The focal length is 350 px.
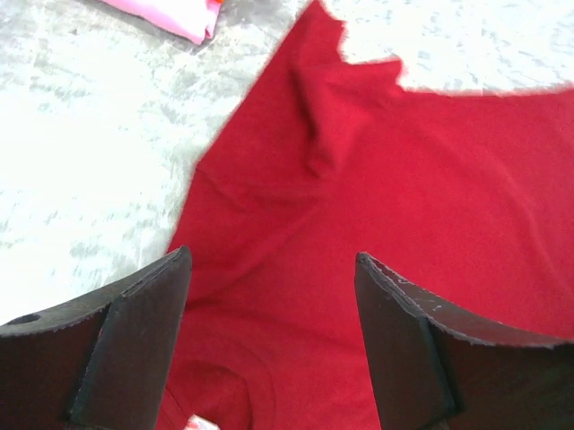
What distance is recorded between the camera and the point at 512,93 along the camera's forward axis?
40.5 centimetres

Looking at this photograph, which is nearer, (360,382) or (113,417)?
(113,417)

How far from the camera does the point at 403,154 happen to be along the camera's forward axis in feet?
1.079

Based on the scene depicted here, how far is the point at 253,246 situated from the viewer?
0.273 metres

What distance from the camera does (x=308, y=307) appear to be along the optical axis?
0.947 feet

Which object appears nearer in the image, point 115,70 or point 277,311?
point 115,70

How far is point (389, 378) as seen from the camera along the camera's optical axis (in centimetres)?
9.9

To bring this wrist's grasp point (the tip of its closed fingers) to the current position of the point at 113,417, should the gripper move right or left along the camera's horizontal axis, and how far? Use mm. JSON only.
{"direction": "left", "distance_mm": 37}

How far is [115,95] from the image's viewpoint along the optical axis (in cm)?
23.6

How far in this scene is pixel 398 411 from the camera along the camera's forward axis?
0.091 metres

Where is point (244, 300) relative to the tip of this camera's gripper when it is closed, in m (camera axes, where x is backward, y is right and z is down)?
(-0.119, -0.026, 0.046)

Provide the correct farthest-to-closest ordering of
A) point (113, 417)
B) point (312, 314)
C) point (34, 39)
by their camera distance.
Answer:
point (312, 314) → point (34, 39) → point (113, 417)

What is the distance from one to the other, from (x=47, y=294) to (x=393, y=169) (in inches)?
11.26

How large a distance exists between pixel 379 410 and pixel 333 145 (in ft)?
0.728

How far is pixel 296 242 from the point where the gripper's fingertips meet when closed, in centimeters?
13.9

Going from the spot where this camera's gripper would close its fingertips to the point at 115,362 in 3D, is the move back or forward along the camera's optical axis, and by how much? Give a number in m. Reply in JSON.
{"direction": "back", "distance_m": 0.064}

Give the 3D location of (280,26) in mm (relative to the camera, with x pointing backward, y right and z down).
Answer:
(-285, -4, -156)

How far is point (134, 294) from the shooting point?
3.75 inches

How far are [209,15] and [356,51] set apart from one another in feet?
0.462

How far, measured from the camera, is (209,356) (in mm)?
257

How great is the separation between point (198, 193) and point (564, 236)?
0.469 meters

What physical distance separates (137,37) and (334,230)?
207 millimetres

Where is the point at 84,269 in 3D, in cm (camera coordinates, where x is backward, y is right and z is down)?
(-23.0, -13.3, 3.4)

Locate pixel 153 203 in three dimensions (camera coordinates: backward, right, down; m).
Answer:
(-0.247, -0.093, -0.010)

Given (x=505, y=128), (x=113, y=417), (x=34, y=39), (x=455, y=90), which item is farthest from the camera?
(x=505, y=128)

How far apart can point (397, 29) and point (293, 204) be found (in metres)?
0.206

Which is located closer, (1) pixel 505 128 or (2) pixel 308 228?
(2) pixel 308 228
